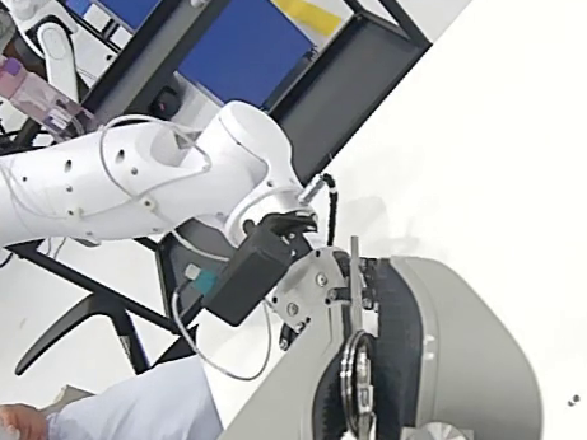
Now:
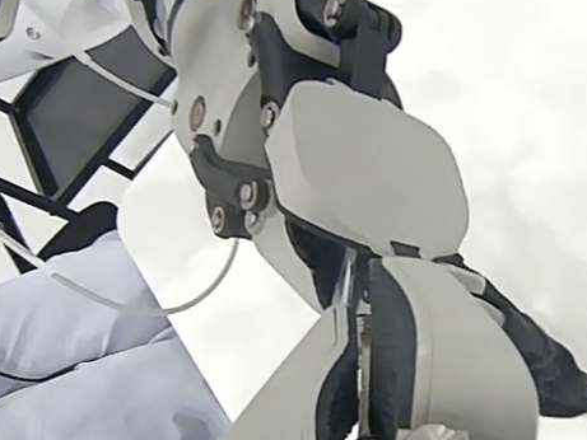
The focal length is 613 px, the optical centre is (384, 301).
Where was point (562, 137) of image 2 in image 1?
[538, 254]
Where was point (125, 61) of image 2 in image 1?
hidden
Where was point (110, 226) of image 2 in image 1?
hidden
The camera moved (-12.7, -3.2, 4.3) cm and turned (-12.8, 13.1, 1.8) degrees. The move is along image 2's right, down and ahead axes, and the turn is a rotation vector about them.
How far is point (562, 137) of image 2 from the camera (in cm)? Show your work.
Match in image 1: (538, 254)
Lens distortion: small
Corrected for the turn = (538, 254) rotated by (12.8, -13.1, -1.8) degrees = (394, 112)
Disparity in x = 394 - 562 = -168 px
Pixels from centre = 394 - 384 = 10 px
Depth = (focal length · move right - pixels from centre · move ahead) / disparity = (613 · (-12.7) - 10 · 4.3) / (-168) = (-7785.1 - 43) / (-168) = -7828.1 / (-168) = 46.6 cm
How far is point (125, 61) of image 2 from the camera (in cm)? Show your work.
Match in image 1: hidden, so can't triangulate
Depth by eye ≈ 110.7 cm
